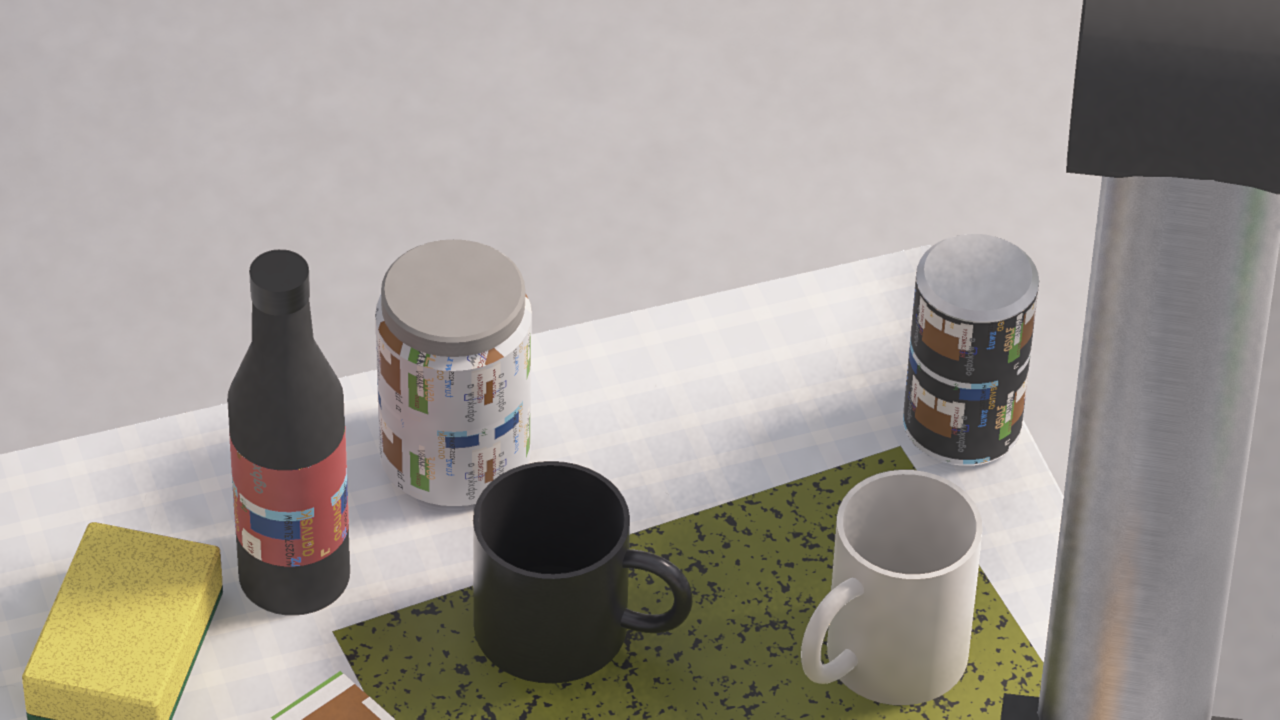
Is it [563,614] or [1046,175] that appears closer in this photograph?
[563,614]

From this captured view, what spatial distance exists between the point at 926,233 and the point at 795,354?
101.8 centimetres

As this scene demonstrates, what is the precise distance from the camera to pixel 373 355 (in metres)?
3.513

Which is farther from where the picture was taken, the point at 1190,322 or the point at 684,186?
the point at 684,186

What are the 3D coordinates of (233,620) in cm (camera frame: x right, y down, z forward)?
(-21.6, 13.8, 246.9)

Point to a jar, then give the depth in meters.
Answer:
[453,370], 2.442 meters

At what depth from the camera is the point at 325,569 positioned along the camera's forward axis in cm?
245.5

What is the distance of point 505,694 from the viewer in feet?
7.995

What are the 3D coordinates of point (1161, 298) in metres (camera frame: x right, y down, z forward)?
(0.232, -0.027, 2.071)

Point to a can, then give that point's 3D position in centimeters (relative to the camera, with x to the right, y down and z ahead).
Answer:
(970, 349), at (17.7, -0.6, 248.4)

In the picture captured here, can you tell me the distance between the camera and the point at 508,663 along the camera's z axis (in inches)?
96.09

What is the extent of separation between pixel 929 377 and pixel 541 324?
3.453ft

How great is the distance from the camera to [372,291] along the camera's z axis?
11.679 feet

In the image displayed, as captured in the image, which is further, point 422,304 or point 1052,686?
point 422,304

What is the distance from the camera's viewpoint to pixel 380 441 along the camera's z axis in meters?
2.528

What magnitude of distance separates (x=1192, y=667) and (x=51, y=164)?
1659mm

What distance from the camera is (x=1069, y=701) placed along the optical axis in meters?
2.202

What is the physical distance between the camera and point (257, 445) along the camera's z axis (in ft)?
7.805

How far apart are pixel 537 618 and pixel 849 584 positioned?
6.44 inches
